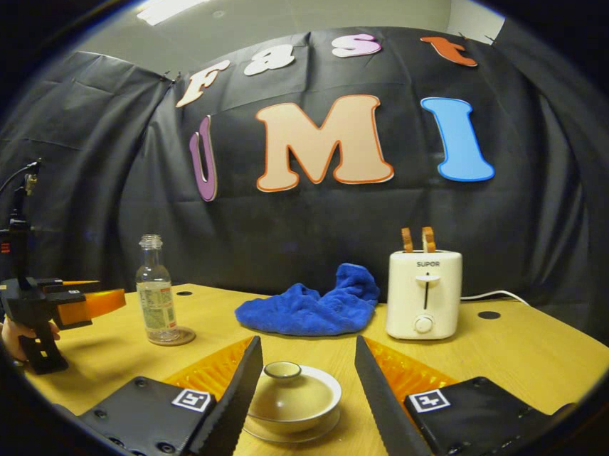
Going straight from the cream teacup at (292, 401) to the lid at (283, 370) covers 0.030 meters.
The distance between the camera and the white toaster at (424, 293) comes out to 0.317 meters.
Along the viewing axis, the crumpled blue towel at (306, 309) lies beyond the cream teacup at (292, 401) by 0.317 meters.
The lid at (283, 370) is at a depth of 0.140 meters.
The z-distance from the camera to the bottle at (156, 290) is 0.304 meters.
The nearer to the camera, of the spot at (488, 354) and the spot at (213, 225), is the spot at (488, 354).
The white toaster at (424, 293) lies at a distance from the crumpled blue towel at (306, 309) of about 0.232 meters.
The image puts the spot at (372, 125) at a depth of 0.562 meters.
